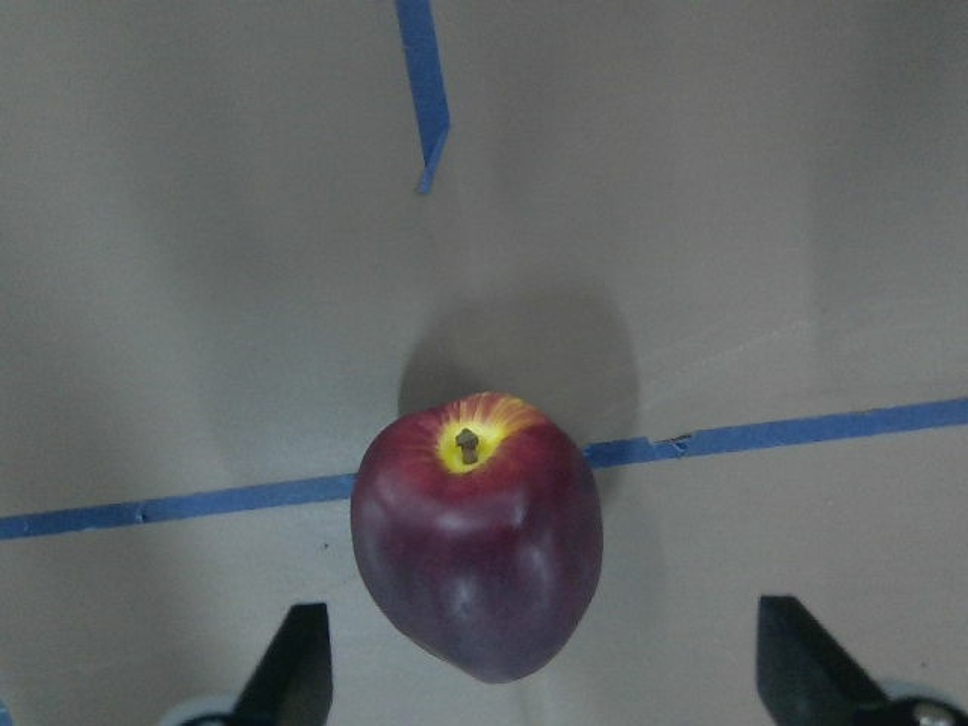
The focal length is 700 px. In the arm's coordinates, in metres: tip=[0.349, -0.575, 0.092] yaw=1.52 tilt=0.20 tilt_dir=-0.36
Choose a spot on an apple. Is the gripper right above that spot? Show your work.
Apple: at (475, 510)
Going straight down, the gripper lands at: (538, 549)
Gap right in the picture ≈ -0.017 m
Gap up in the picture ≈ 0.011 m
Picture right, in the arm's axes = (cos(yaw), sin(yaw)) = (cos(1.52), sin(1.52)) = (0.051, 0.999)
Picture up, in the arm's axes = (-sin(yaw), cos(yaw)) = (-0.999, 0.051)
Move = gap right × picture right + gap up × picture up = -0.017 × (0.051, 0.999) + 0.011 × (-0.999, 0.051) = (-0.012, -0.016) m
New position = tip + move = (0.349, -0.575) + (-0.012, -0.016) = (0.337, -0.591) m
Distance to move = √((-0.012)² + (-0.016)²) = 0.02000 m
Lined up (within 0.02 m)? 0.02000 ≥ 0.02, so no
